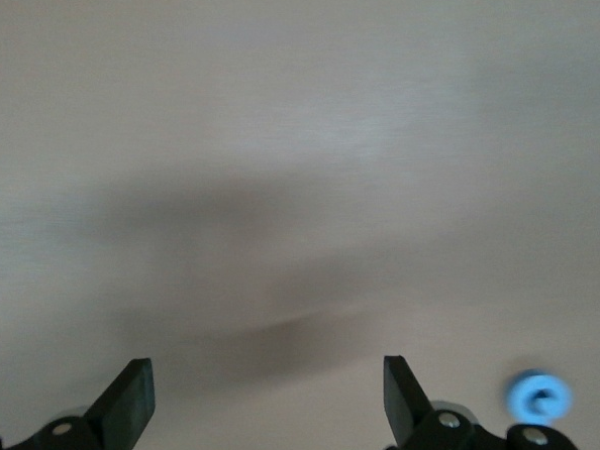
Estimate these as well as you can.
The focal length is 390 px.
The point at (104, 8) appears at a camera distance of 19.2 centimeters.
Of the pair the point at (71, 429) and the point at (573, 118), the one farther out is the point at (573, 118).
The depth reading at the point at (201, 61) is 19.8 centimeters.
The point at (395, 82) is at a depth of 20.4 centimeters.
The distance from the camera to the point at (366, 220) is 21.4 centimeters.
